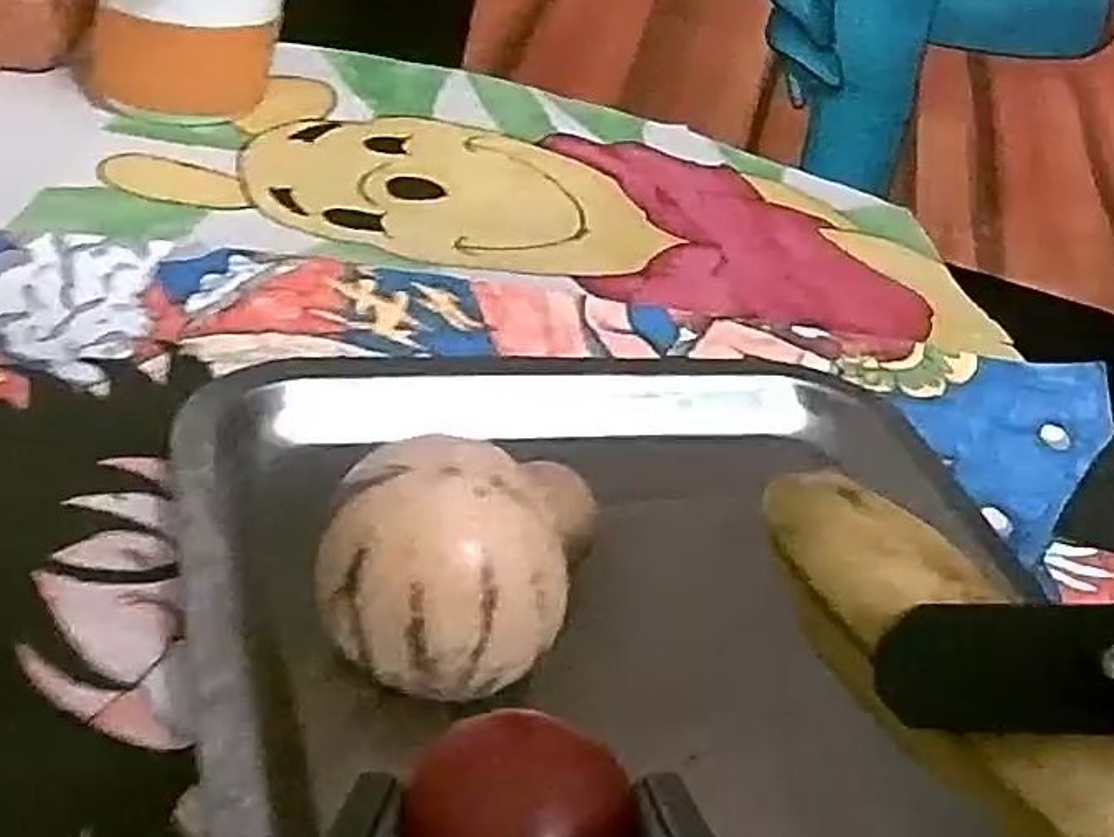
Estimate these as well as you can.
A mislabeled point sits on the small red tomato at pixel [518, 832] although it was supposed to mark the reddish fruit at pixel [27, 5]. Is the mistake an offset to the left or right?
right
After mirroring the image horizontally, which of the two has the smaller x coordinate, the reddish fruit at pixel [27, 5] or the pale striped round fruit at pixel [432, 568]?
the pale striped round fruit
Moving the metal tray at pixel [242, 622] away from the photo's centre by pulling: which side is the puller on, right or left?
left
